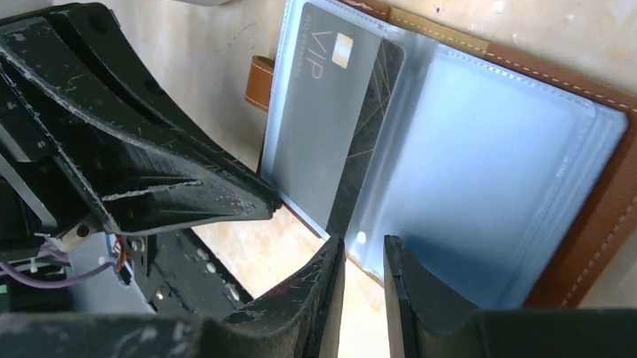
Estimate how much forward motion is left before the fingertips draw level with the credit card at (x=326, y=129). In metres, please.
The axial distance from the jaws to the credit card at (x=326, y=129) is 0.043 m.
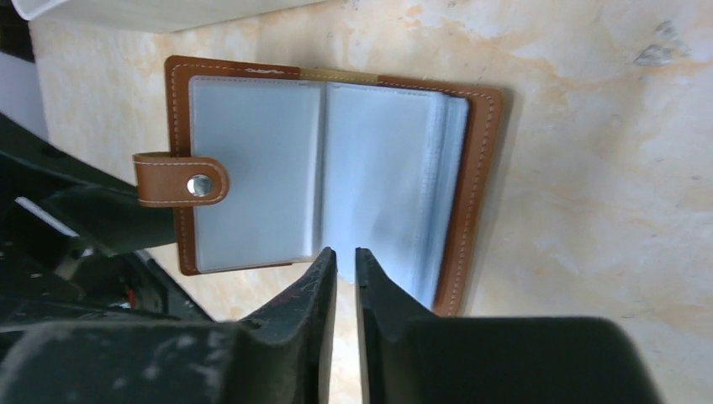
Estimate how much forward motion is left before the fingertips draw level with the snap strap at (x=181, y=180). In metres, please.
The axial distance from the jaws to the snap strap at (x=181, y=180) is 0.025 m.
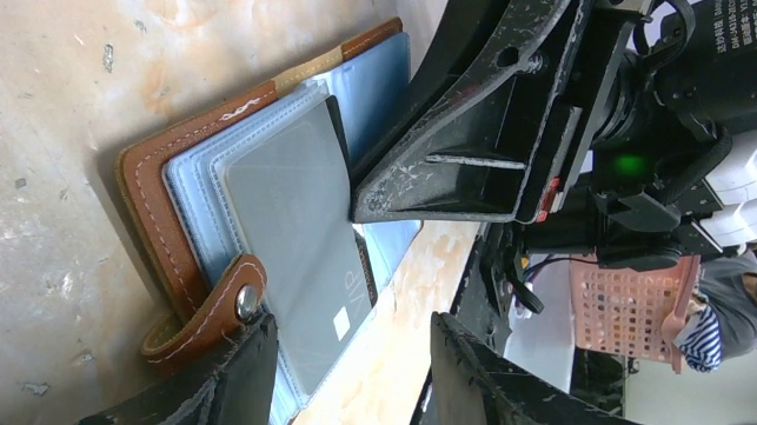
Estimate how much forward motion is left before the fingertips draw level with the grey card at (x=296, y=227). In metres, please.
The axial distance from the jaws to the grey card at (x=296, y=227) is 0.026 m.
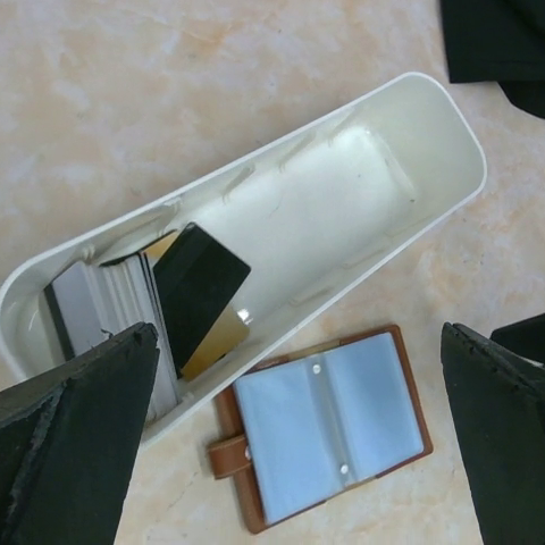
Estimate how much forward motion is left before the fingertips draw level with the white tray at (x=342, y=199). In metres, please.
The axial distance from the jaws to the white tray at (x=342, y=199) is 0.224 m.
